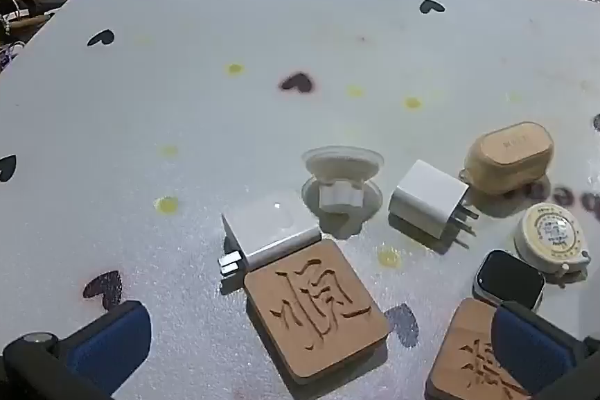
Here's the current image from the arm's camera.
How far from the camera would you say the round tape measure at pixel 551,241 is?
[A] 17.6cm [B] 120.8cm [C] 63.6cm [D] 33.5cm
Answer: D
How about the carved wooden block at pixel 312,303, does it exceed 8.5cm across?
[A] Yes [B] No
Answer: B
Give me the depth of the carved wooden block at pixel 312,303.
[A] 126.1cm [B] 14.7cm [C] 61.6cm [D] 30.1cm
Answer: D
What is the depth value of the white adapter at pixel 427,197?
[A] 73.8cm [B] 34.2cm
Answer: B
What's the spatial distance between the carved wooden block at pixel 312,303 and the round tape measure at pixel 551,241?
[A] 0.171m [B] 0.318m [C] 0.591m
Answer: A
